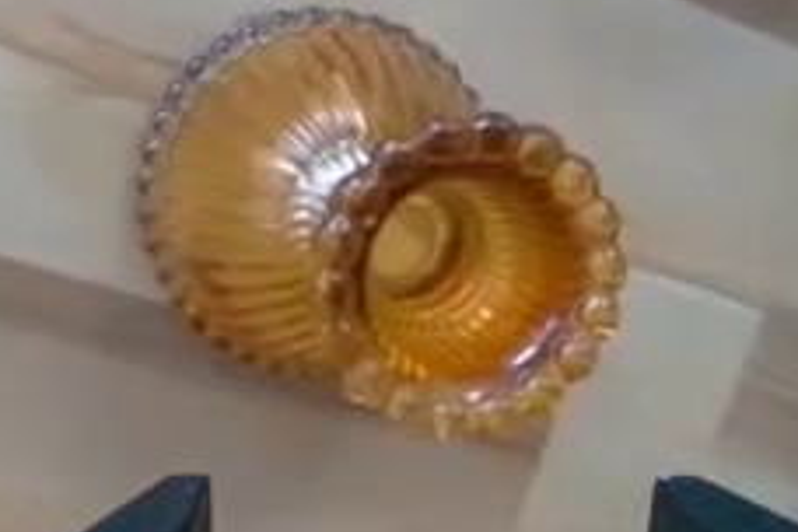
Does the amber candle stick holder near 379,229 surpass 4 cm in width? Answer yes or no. Yes.
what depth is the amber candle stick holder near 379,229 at 13.4 cm.
